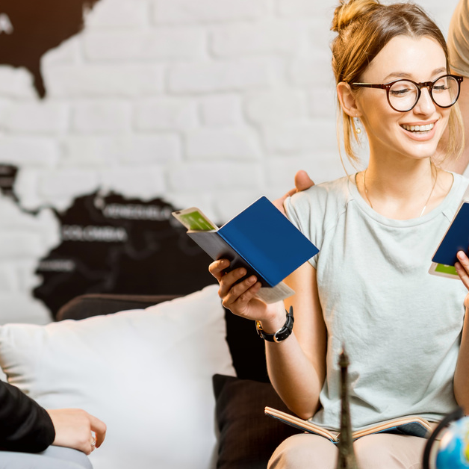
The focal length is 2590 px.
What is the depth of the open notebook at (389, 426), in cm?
366.0
